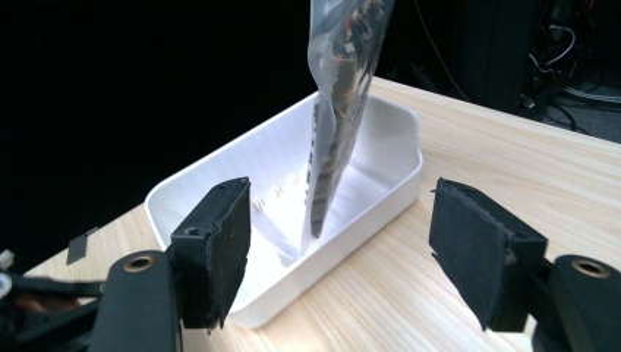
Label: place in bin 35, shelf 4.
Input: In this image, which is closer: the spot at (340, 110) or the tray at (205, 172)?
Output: The nearer one is the spot at (340, 110).
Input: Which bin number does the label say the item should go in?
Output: The label says it should go in bin 35.
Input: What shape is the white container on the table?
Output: Rectangular with rounded corners
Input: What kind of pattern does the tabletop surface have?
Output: The tabletop has a light wood grain pattern.
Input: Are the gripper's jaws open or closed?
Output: Open
